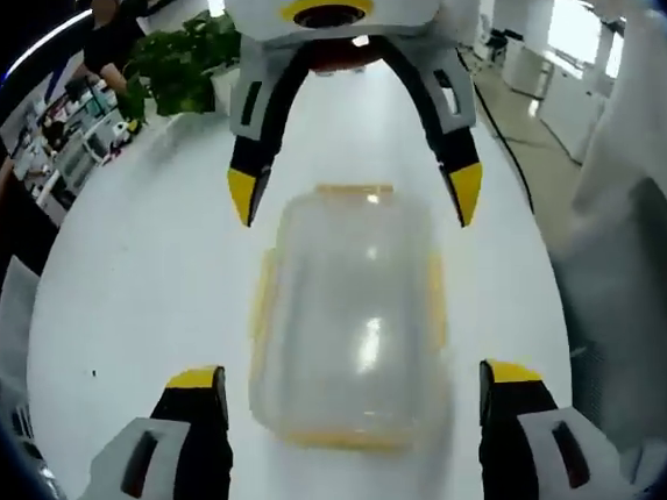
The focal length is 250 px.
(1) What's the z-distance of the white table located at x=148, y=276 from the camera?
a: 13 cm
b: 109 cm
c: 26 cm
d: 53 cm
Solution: c
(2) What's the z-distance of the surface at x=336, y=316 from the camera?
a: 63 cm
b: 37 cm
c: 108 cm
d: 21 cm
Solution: d
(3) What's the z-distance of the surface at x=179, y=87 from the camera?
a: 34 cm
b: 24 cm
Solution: a
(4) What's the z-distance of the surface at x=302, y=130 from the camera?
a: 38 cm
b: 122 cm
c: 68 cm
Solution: a
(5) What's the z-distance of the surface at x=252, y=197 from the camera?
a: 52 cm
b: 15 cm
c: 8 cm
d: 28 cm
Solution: b
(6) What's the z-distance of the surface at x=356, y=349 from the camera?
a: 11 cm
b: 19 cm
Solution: b
